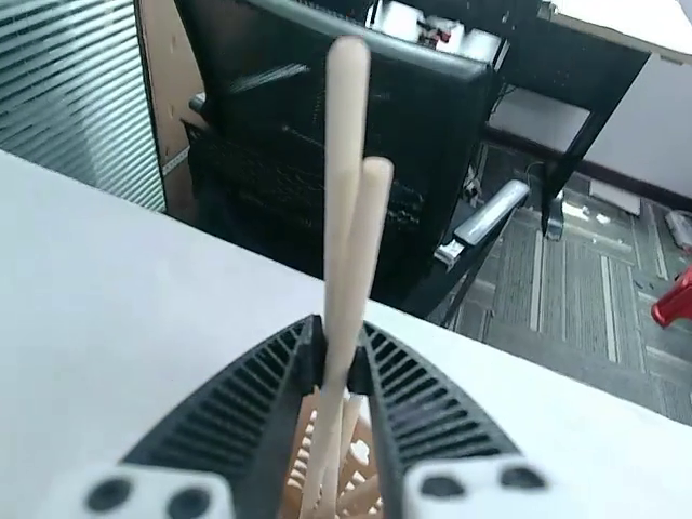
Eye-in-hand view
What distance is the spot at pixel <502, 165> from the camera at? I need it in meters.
~2.08 metres

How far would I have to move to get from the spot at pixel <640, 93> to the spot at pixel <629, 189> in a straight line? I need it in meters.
~0.42 metres

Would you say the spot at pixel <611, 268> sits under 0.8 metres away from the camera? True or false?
False

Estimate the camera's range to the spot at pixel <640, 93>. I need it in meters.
~1.85 metres

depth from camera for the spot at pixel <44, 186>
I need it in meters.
~0.50 metres

